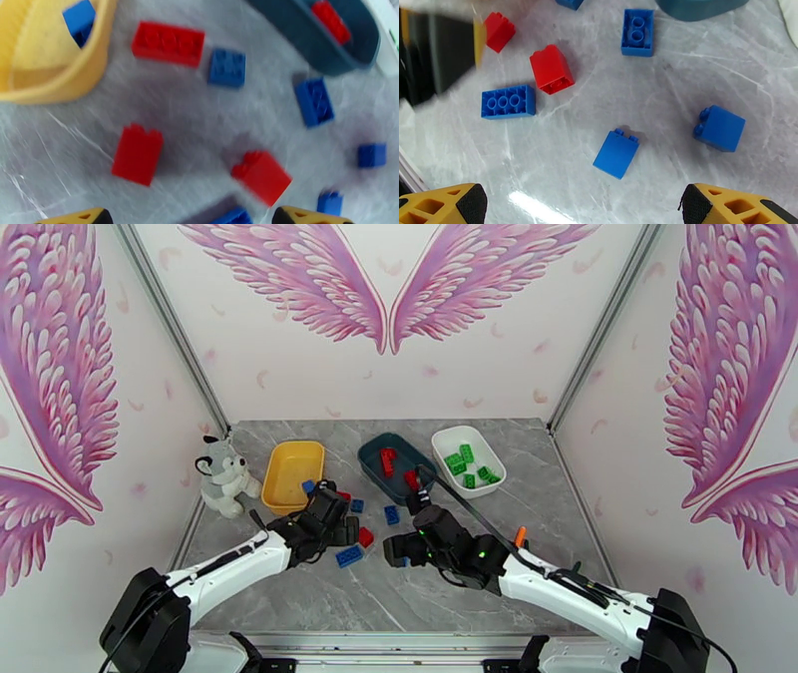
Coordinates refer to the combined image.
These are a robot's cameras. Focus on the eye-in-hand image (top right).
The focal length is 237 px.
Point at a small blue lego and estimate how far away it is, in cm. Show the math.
Position in the image: (616, 154)
Endpoints: (607, 173), (625, 136)
Apparent span = √((625 - 607)² + (173 - 136)²) = 41 px
Actual span ≈ 3.9 cm
Depth = focal length · actual span / apparent span = 237 · 3.9 / 41 = 22.5 cm
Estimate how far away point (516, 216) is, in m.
0.235
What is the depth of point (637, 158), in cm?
22.1
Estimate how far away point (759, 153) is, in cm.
18.3
